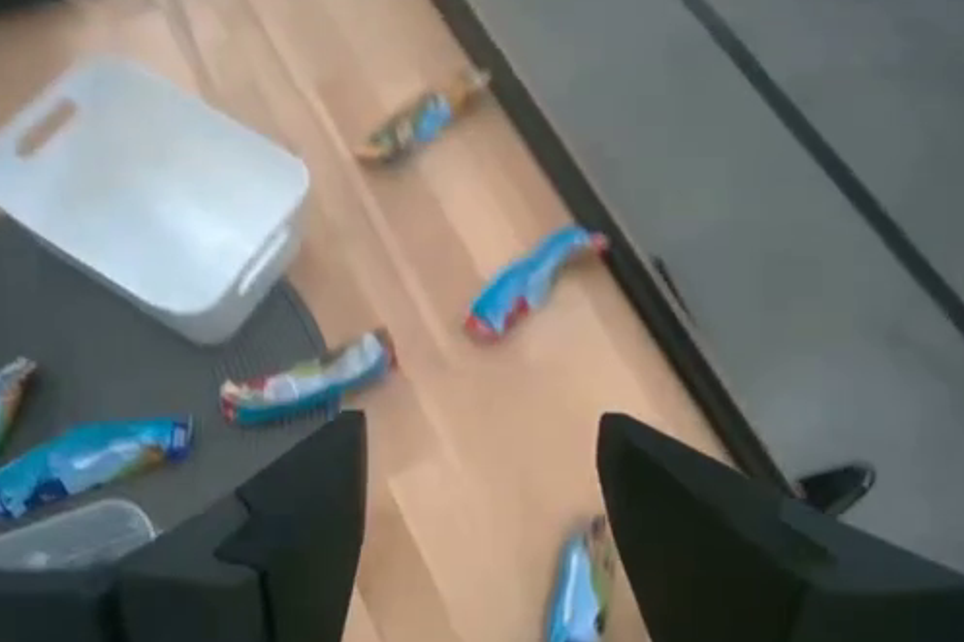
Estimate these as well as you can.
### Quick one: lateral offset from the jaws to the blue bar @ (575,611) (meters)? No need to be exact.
0.09 to the right

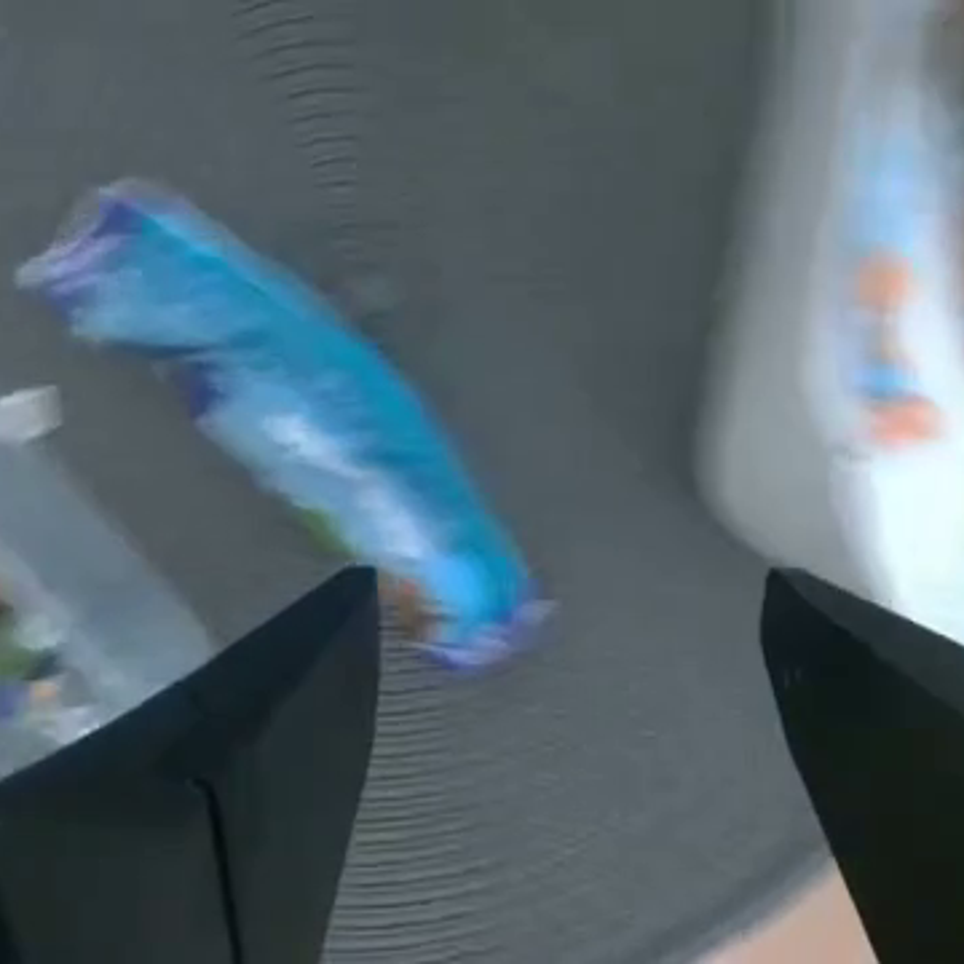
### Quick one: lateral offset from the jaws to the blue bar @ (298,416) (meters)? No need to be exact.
0.05 to the left

